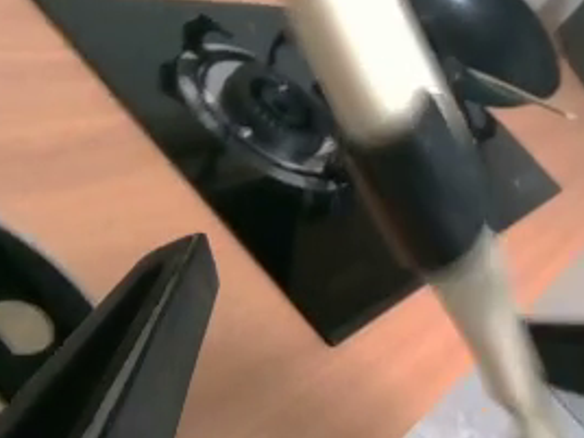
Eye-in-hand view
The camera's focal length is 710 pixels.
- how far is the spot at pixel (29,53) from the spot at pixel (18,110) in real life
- 0.078 m
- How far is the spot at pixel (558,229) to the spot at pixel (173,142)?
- 0.591 m
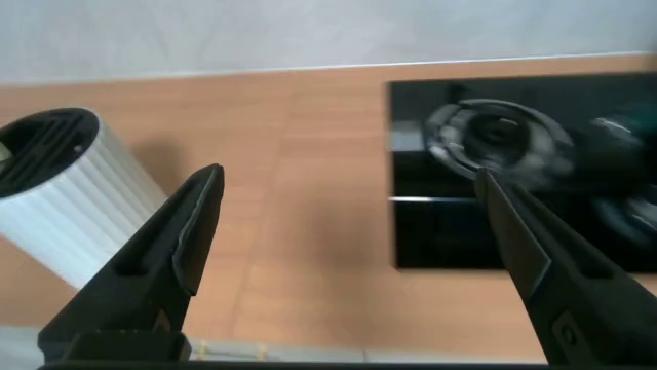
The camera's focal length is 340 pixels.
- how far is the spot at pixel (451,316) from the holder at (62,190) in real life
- 0.446 m
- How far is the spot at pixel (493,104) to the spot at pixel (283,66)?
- 0.470 m
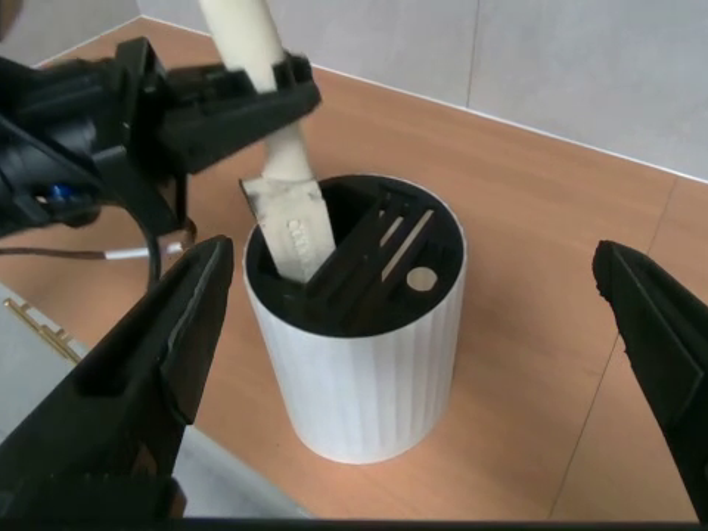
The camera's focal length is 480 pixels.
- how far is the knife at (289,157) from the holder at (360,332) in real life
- 0.105 m
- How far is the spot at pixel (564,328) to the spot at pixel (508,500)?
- 0.189 m
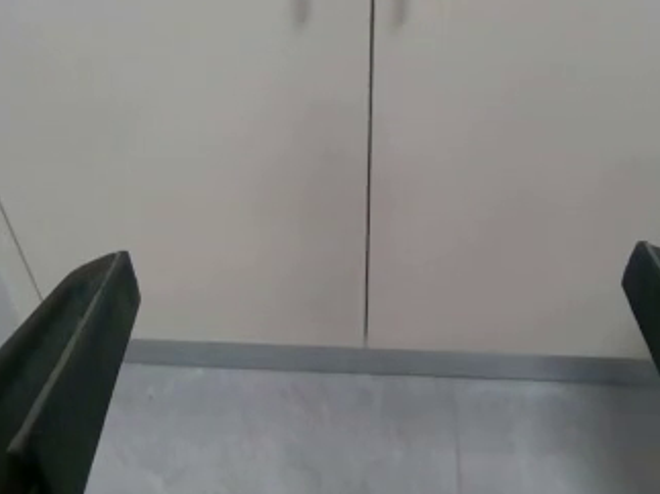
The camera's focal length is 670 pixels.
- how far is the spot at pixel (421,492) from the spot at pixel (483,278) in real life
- 0.301 m
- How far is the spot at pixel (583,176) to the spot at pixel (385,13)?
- 0.269 m
